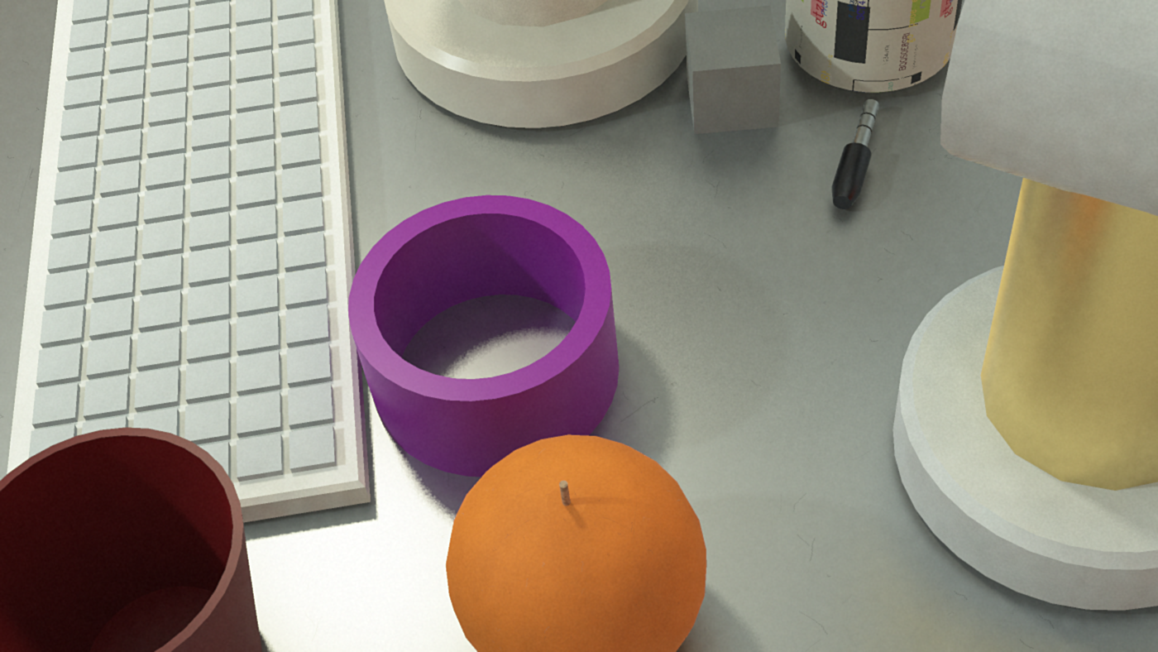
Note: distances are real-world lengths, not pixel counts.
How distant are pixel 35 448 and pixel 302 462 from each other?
101 mm

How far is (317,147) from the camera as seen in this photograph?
2.117 feet

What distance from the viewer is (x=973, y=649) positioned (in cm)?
50.3

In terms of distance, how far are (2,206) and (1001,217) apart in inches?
16.49

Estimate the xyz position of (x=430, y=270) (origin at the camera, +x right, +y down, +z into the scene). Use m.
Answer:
(-0.057, -0.021, 0.587)

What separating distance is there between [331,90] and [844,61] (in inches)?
8.68

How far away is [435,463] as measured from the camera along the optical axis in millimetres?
560

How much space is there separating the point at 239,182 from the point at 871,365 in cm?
26.7

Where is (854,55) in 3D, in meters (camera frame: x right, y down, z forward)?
(0.114, -0.112, 0.641)

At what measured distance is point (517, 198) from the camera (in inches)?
22.68

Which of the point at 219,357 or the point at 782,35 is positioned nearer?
the point at 219,357

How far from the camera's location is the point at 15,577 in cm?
48.7

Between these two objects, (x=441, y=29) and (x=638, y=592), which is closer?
(x=638, y=592)

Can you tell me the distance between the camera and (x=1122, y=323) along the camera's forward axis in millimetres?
432

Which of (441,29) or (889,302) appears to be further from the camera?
(441,29)

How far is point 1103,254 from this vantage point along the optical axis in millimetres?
417

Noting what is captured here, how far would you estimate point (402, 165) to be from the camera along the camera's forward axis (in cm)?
65.9
